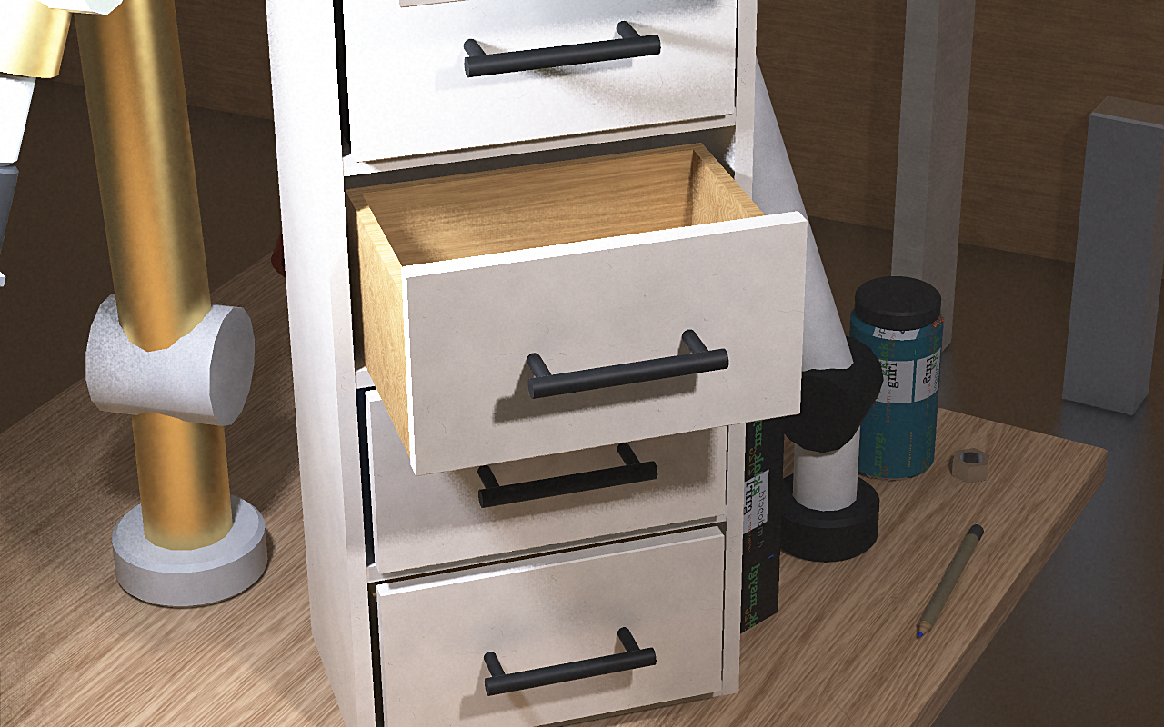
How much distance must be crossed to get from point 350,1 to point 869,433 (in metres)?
0.666

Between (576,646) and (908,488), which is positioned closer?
(576,646)

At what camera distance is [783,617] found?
1.696 meters

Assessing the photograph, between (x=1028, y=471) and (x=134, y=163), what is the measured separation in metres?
0.716

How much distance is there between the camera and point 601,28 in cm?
136.0

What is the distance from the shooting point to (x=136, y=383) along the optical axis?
5.387 feet

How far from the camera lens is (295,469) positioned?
187.4 cm

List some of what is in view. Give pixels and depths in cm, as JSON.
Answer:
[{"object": "pen", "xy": [949, 580], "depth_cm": 171.7}]

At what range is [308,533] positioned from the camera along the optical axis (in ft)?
5.337

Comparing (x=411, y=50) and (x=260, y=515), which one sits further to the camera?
(x=260, y=515)

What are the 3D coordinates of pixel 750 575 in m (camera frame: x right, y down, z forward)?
(0.113, 0.142, 1.663)

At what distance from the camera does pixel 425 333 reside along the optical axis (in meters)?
1.283

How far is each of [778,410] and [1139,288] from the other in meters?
2.441

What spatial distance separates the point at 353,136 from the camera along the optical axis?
53.18 inches

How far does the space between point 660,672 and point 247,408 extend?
1.693 ft

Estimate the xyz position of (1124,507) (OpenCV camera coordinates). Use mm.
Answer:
(779, 207, 3571)

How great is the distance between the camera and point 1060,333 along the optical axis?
4040mm

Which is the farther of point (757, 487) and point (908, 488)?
point (908, 488)
